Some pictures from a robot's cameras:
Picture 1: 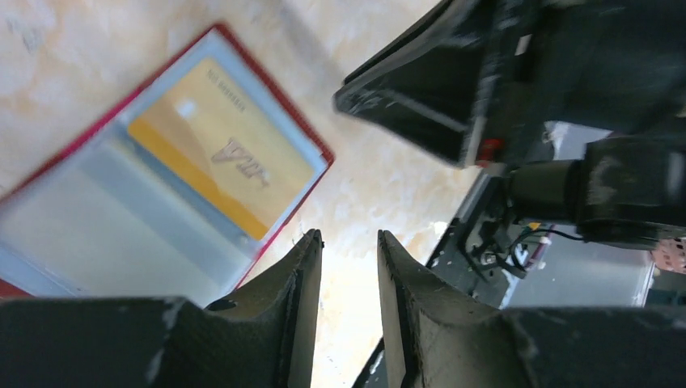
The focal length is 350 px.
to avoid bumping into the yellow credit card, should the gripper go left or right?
right
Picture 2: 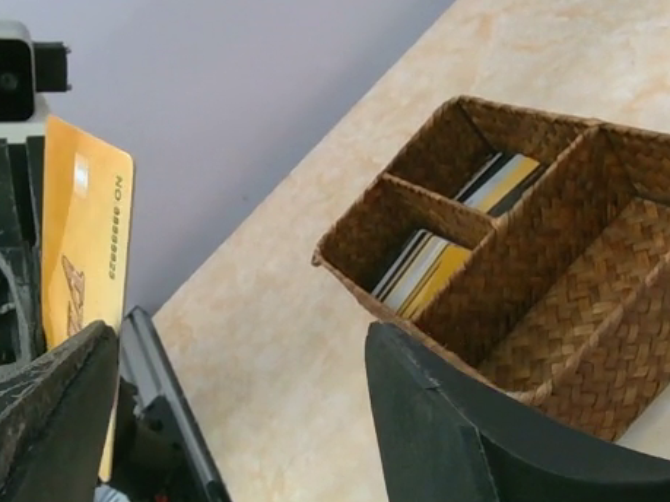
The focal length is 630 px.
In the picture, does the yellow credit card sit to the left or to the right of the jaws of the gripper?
left
